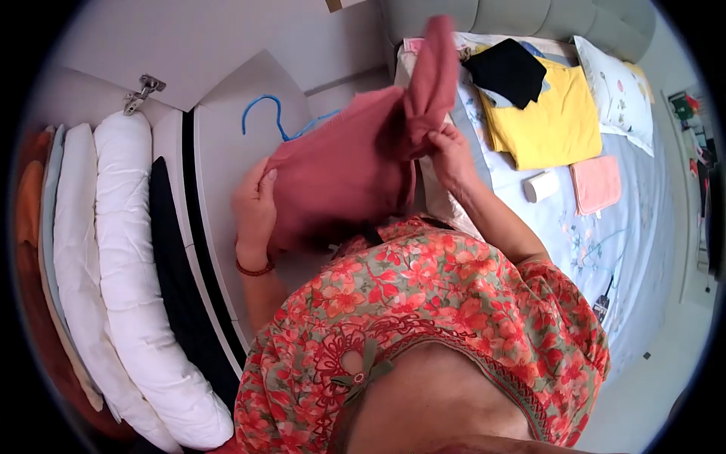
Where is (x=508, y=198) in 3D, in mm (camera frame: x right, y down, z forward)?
(414, -68, 606)

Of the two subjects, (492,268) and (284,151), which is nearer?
(492,268)

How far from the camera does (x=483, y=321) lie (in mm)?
171

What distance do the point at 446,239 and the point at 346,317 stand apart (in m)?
0.129

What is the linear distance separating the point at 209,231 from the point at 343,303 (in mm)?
307

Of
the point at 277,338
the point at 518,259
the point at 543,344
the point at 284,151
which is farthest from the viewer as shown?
the point at 518,259

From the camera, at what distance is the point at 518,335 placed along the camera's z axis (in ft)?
0.461

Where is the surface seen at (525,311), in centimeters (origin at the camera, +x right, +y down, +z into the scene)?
(14.6, 8.4, 17.1)

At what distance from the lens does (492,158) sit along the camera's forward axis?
0.602m

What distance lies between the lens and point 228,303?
1.182 feet

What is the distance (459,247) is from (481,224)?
0.481 feet

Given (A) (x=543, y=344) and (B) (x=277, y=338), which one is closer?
(A) (x=543, y=344)

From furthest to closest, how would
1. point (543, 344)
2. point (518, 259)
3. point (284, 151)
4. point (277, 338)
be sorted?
point (518, 259), point (284, 151), point (277, 338), point (543, 344)

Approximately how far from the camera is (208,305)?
1.045 feet

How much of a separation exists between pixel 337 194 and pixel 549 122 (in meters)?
0.700

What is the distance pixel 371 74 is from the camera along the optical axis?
97.2 centimetres

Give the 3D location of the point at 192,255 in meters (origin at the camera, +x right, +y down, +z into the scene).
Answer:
(-0.311, 0.059, 0.318)

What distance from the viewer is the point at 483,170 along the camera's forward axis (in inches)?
23.91

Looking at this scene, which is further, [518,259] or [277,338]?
[518,259]

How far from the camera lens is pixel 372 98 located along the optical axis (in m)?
0.338

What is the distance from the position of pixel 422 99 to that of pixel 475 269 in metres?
0.288

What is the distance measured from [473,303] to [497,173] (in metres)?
0.545

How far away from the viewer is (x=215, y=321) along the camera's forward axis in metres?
0.318
